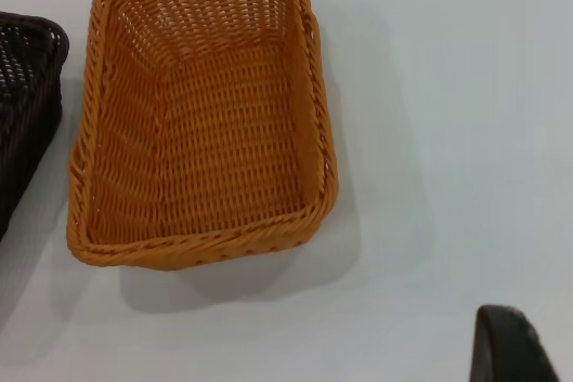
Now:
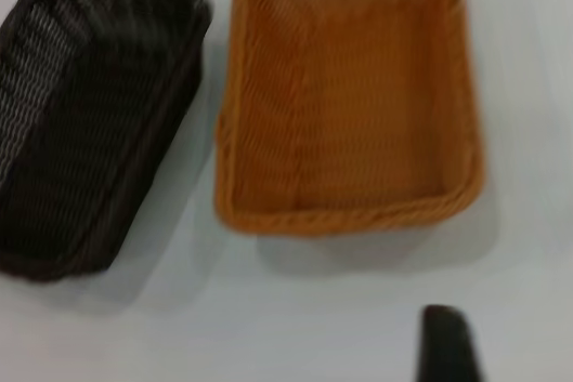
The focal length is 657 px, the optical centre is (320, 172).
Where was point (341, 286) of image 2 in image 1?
[210, 315]
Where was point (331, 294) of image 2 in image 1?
[200, 325]
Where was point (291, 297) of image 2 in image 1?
[158, 332]
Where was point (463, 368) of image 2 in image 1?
on the gripper
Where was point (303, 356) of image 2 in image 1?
out of view
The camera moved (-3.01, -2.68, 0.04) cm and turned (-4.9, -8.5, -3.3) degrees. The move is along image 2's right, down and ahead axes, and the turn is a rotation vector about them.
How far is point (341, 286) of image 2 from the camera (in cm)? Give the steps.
In image 1: (210, 315)
Lens distortion: small
Corrected for the turn = (210, 315) rotated by (4.9, 8.5, 3.3) degrees = (303, 252)
Parallax in x = 303 - 341 = -38 px
Pixels from centre = 303 - 320 = -17 px
Depth = (focal length × move right - pixels from centre × move ahead) / parallax = (657 × (-3.01) - (-17) × 0.04) / (-38) = (-1977.57 - (-0.68)) / (-38) = -1976.89 / (-38) = 52.0 cm
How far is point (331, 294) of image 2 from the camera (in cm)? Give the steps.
In image 1: (200, 325)
Lens distortion: small
Corrected for the turn = (200, 325) rotated by (4.9, 8.5, 3.3) degrees = (293, 261)
Parallax in x = 293 - 331 = -38 px
Pixels from centre = 293 - 320 = -27 px
Depth = (focal length × move right - pixels from centre × move ahead) / parallax = (657 × (-3.01) - (-27) × 0.04) / (-38) = (-1977.57 - (-1.08)) / (-38) = -1976.49 / (-38) = 52.0 cm
